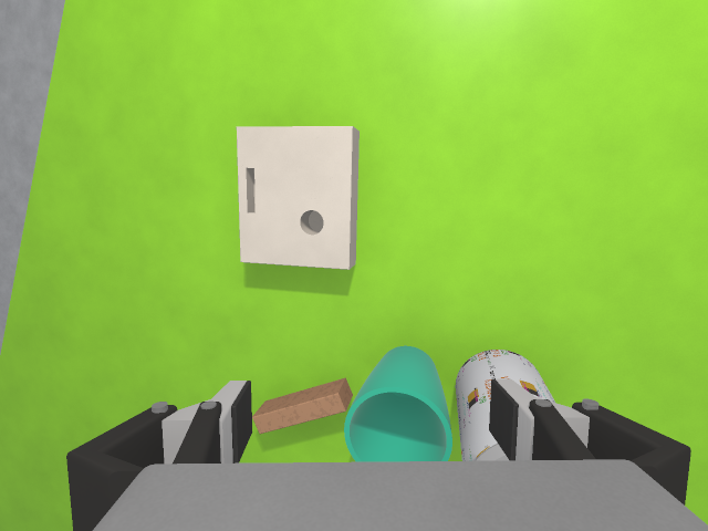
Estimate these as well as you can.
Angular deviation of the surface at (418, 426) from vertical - 7°
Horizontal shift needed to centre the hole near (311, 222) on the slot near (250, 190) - 0.054m
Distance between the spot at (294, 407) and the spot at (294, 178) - 0.187m
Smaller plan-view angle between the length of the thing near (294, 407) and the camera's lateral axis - 22°
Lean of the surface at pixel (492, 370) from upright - 0°
